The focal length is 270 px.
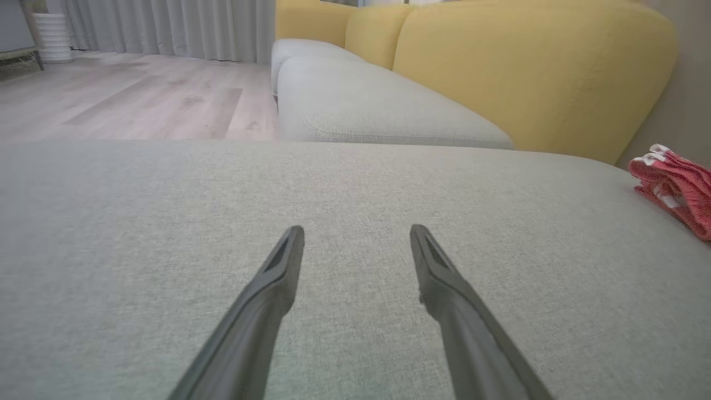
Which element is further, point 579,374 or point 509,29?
point 509,29

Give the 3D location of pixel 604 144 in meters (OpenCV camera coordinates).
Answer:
(0.657, -0.181, 0.691)

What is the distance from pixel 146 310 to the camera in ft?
0.453

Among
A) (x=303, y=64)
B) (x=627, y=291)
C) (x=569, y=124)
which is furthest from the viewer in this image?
(x=303, y=64)

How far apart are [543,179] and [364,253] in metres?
0.291

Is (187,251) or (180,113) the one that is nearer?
(187,251)

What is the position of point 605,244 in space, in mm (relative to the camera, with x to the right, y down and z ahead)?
(229, 29, 241)

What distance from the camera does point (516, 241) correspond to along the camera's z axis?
22.3 cm

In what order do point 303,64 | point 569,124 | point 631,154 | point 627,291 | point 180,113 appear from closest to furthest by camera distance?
point 627,291, point 569,124, point 631,154, point 303,64, point 180,113

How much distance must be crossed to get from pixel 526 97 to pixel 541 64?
82 millimetres

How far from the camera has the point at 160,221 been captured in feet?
0.628

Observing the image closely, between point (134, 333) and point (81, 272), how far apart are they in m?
0.059

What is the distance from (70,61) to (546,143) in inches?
141.19

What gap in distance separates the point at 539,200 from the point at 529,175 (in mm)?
75

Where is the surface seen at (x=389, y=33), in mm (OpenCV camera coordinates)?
(196, -1036, 1543)

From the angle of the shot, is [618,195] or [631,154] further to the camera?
[631,154]

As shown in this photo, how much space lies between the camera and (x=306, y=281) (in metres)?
0.165

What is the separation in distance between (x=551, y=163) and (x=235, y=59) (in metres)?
3.604

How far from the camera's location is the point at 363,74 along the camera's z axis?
100.2cm

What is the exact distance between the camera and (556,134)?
26.26 inches

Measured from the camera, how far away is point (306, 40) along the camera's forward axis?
88.33 inches

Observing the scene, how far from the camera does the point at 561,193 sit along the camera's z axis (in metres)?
0.316

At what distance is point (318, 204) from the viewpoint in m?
0.230
